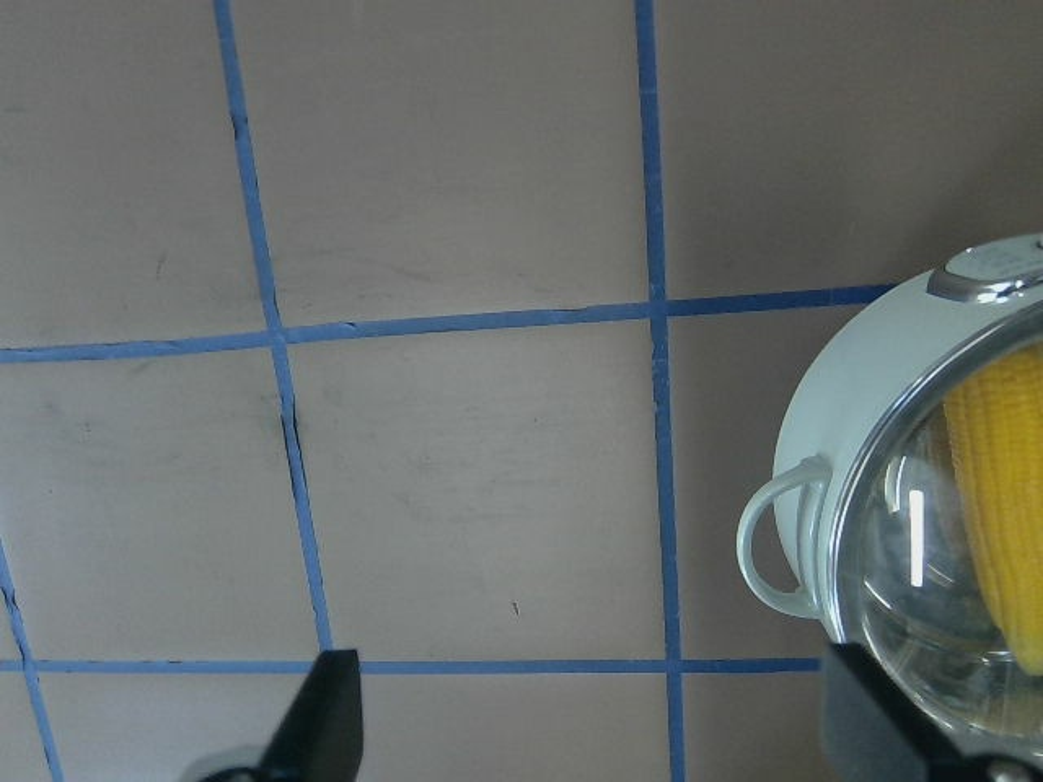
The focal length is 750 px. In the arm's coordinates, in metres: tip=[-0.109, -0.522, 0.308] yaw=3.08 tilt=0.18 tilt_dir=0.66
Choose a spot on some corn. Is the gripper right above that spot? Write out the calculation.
Corn: pixel (994, 411)
Going straight down, the gripper lands at: (615, 374)
Offset right in the picture ≈ 0.176 m
Offset up in the picture ≈ 0.004 m
Picture right, in the arm's axes = (cos(yaw), sin(yaw)) = (cos(3.08), sin(3.08)) = (-0.998, 0.062)
Picture up, in the arm's axes = (-sin(yaw), cos(yaw)) = (-0.062, -0.998)
Move = offset right · picture right + offset up · picture up = 0.176 · (-0.998, 0.062) + 0.004 · (-0.062, -0.998) = (-0.176, 0.007) m
New position = tip + move = (-0.109, -0.522) + (-0.176, 0.007) = (-0.285, -0.515) m
Distance to move = √((-0.176)² + 0.007²) = 0.176 m
Lined up (within 0.02 m)? 0.176 ≥ 0.02, so no
